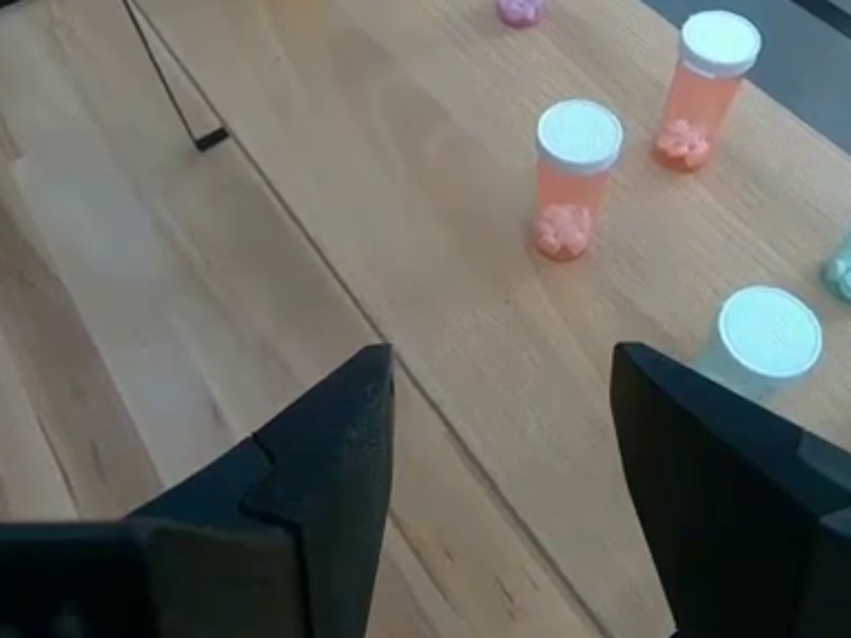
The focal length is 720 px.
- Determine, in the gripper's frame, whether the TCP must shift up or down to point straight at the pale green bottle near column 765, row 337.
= down
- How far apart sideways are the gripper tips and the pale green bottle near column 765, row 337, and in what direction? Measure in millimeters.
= 72 right
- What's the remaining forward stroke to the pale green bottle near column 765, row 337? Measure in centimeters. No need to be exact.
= 7
